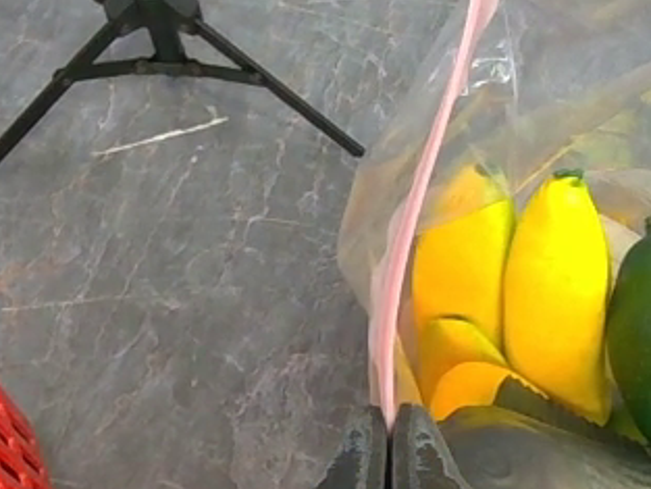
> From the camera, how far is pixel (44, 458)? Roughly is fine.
41 centimeters.
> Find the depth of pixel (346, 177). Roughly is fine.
46 centimeters.
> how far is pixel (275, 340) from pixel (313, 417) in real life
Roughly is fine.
4 centimeters.
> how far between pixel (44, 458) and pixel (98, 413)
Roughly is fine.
3 centimeters.
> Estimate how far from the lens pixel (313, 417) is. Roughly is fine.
42 centimeters.
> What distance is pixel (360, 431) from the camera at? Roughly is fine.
13 centimeters.
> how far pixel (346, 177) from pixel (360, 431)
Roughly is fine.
34 centimeters.
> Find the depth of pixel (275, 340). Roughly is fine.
43 centimeters.
